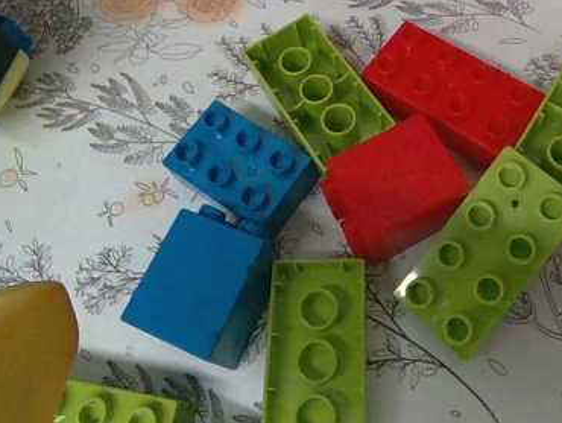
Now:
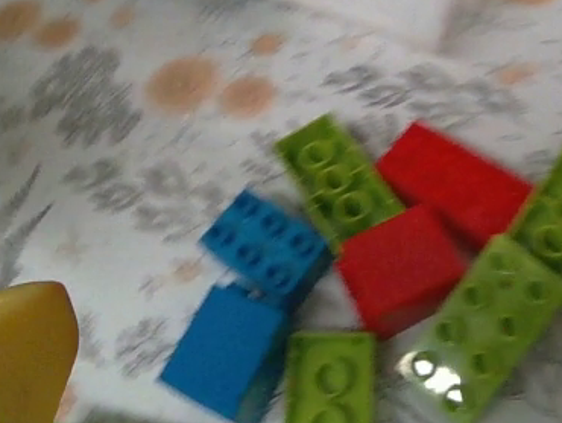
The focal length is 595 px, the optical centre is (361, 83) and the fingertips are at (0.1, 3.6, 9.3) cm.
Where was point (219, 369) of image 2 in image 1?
[193, 303]
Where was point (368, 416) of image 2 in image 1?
[361, 347]
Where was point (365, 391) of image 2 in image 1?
[357, 322]
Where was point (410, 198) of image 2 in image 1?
[403, 109]
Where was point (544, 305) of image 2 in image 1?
[557, 223]
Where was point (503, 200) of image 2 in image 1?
[508, 109]
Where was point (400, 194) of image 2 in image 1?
[391, 104]
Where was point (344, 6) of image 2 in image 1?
out of view
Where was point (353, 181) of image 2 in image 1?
[336, 92]
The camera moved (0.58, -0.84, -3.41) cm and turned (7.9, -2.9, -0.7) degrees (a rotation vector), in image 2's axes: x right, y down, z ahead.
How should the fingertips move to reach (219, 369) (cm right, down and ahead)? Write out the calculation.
Same point in image 1: (193, 303)
Lens distortion: small
Corrected for the turn = (193, 303) rotated by (-7.9, 2.9, 0.7) degrees = (212, 396)
Parallax in y = 396 - 369 = 27 px
Pixels from centre = 396 - 83 = 313 px
Depth = (focal length × move down - pixels from centre × move ahead) / parallax = (595 × (-0.84) - 313 × (-3.41)) / 27 = (-499.8 - (-1067.33)) / 27 = 567.53 / 27 = 21.0 cm
Right of the camera = (x - centre x) × depth / focal length = (219 - 361) × 21.0 / 595 = -5.0 cm
Down from the camera = (y - centre y) × depth / focal length = (369 - 83) × 21.0 / 595 = 10.1 cm
From the fingertips = (right, down, depth) - fingertips = (-5.0, 10.1, 21.0) - (0.1, 3.6, 9.3) = (-5.1, 6.5, 11.7) cm
If I closed now, would that point be between the fingertips? no
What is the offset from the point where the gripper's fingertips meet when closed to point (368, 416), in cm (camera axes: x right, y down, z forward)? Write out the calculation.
Same point in image 1: (361, 347)
Lens distortion: small
Corrected for the turn = (361, 347) rotated by (-7.9, 2.9, 0.7) degrees = (388, 453)
Parallax in y = 453 - 416 = 37 px
Pixels from centre = 453 - 83 = 370 px
Depth = (focal length × move down - pixels from centre × move ahead) / parallax = (595 × (-0.84) - 370 × (-3.41)) / 37 = (-499.8 - (-1261.7)) / 37 = 761.9 / 37 = 20.6 cm
Right of the camera = (x - centre x) × depth / focal length = (368 - 361) × 20.6 / 595 = 0.2 cm
Down from the camera = (y - centre y) × depth / focal length = (416 - 83) × 20.6 / 595 = 11.5 cm
From the fingertips = (right, down, depth) - fingertips = (0.2, 11.5, 20.6) - (0.1, 3.6, 9.3) = (0.1, 7.9, 11.3) cm
If I closed now, would that point be between the fingertips? no
